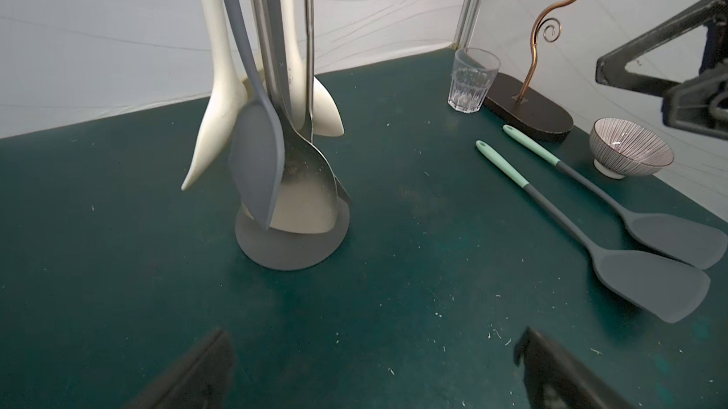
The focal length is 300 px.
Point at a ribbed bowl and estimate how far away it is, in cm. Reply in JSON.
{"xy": [644, 158], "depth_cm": 46.6}
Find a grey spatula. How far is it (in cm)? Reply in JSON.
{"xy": [659, 282], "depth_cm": 32.5}
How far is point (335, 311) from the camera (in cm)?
30.4
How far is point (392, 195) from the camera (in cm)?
41.7
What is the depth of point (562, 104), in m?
0.644
